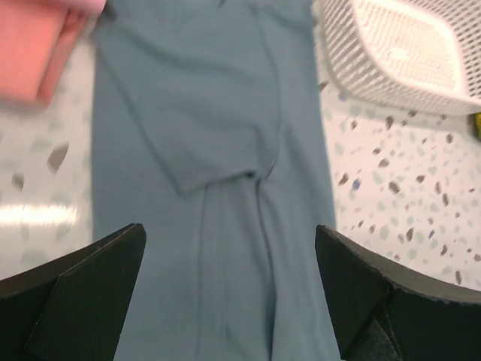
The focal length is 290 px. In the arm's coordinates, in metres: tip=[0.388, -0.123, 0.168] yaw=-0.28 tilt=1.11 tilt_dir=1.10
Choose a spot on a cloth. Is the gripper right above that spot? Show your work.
Cloth: at (209, 157)
Where the gripper would land: (177, 241)
Error right in the picture ≈ 0.028 m
Error up in the picture ≈ 0.089 m
Picture right, in the arm's axes = (cos(yaw), sin(yaw)) = (cos(-0.28), sin(-0.28)) = (0.961, -0.276)
Picture up, in the arm's axes = (-sin(yaw), cos(yaw)) = (0.276, 0.961)
Move = error right · picture right + error up · picture up = 0.028 · (0.961, -0.276) + 0.089 · (0.276, 0.961) = (0.051, 0.078) m
Goal = tip + move = (0.388, -0.123) + (0.051, 0.078) = (0.439, -0.045) m
Distance to move = √(0.051² + 0.078²) = 0.093 m
Lined up (within 0.02 m)? 0.093 ≥ 0.02, so no
